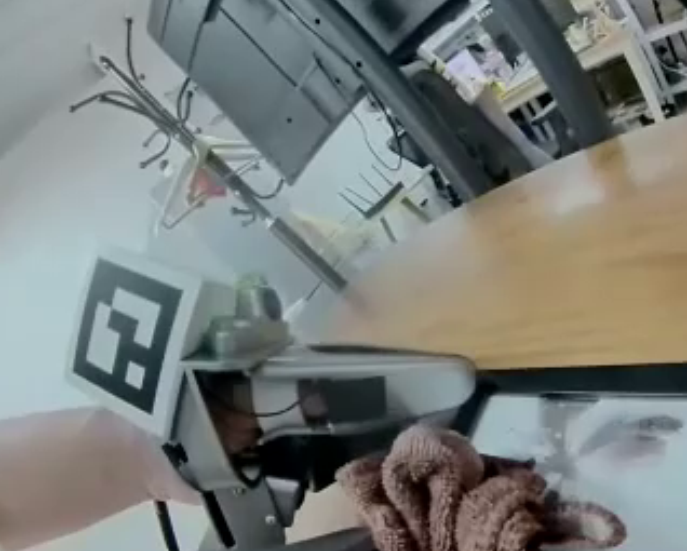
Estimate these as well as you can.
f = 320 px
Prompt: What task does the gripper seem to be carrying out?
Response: Wiping or handling a cloth

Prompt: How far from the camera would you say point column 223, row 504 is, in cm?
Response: about 13.9 centimetres

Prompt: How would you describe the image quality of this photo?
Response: The picture is hazy and somewhat blurry, with a washed-out look on the left side.

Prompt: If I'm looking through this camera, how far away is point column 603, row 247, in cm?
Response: about 18.0 centimetres

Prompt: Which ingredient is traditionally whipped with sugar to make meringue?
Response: Egg whites

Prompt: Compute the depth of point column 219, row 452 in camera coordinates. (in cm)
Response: about 12.1 centimetres

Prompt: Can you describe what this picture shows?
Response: A hand-held gripper with a black-and-white square marker is by a brownish-pink cloth at a wooden table, with a coat rack and office furniture in the background.

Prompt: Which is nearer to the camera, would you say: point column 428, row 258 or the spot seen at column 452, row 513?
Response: the spot seen at column 452, row 513

